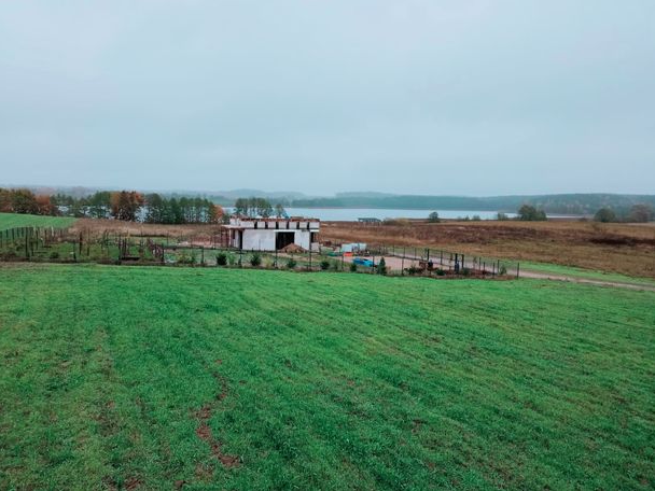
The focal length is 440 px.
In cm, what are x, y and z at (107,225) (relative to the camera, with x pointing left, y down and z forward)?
(2555, -230, 5069)

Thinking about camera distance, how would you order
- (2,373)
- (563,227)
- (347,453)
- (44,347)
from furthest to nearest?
(563,227) → (44,347) → (2,373) → (347,453)

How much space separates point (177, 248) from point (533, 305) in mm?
21152

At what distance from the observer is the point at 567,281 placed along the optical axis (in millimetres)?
19939

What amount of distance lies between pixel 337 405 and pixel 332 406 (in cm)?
9

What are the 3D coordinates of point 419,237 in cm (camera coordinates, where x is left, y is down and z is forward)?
(-1159, -100, 5495)

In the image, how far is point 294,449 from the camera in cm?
484

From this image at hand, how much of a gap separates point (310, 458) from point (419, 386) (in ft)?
8.52

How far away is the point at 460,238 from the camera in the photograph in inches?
2103

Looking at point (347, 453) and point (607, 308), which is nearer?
point (347, 453)

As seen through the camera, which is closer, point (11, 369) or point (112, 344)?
point (11, 369)

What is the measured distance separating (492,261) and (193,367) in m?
26.3

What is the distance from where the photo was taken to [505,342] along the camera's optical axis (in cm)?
925

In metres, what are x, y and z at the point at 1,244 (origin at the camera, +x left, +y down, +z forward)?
(15.41, -0.02, 20.68)

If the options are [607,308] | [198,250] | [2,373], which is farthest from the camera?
[198,250]

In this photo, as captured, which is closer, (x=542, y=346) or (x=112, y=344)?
(x=112, y=344)

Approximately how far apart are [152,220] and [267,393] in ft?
241

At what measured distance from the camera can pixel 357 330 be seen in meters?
9.63

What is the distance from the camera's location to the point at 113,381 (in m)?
6.25

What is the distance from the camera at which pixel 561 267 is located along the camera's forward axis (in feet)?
92.6

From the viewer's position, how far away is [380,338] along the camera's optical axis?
9.11 m

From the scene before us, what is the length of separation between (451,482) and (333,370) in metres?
3.02

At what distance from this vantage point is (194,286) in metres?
13.2
